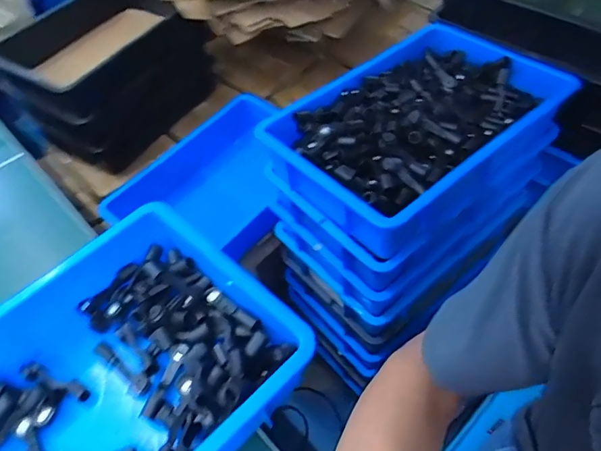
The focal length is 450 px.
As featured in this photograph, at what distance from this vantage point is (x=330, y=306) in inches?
33.07

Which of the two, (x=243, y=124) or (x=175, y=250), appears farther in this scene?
(x=243, y=124)

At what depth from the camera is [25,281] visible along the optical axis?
0.718 m

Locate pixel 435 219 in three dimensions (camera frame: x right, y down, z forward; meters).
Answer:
(0.181, -0.009, 0.607)

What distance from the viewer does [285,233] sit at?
31.93 inches

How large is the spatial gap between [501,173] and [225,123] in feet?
1.970

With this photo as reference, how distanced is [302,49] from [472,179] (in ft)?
2.441

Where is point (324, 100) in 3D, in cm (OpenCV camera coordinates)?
(3.7, -19.2, 69.8)

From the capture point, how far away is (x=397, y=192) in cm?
59.4

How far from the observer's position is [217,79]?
4.150 ft

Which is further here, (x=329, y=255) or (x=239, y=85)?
(x=239, y=85)

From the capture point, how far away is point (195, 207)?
104.1 cm

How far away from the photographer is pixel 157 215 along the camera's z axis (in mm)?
529

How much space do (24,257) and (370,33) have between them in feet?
2.831

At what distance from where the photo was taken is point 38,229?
722 millimetres

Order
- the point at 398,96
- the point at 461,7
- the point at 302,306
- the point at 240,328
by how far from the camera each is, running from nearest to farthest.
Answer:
the point at 240,328 < the point at 398,96 < the point at 461,7 < the point at 302,306

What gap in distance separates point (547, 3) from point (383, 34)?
1.578 ft

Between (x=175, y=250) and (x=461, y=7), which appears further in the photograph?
(x=461, y=7)

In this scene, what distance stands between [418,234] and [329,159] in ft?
0.528

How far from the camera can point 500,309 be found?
0.950 ft

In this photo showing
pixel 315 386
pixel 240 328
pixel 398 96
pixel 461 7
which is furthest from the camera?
pixel 315 386

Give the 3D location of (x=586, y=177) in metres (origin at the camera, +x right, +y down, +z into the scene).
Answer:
(0.154, -0.026, 0.245)

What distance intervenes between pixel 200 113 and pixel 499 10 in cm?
74.2
